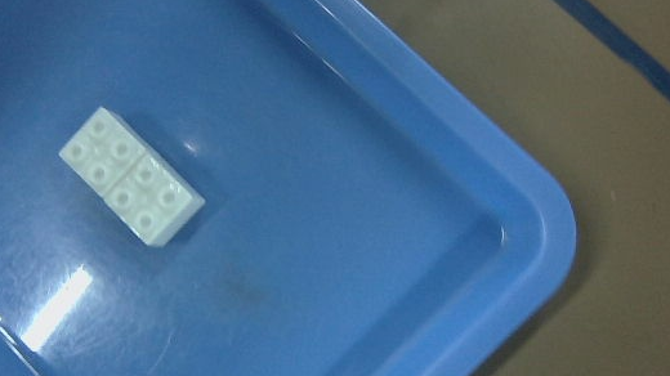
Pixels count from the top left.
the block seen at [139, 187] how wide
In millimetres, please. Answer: From the image, the width of the block seen at [139, 187] is estimated at 33 mm.
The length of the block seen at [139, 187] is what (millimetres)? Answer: The overall length of the block seen at [139, 187] works out to 66 mm.
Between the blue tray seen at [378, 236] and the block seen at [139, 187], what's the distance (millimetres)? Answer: A straight line from the blue tray seen at [378, 236] to the block seen at [139, 187] would be 115 mm long.
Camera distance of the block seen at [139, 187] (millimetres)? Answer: The block seen at [139, 187] lies at roughly 280 mm from the camera.
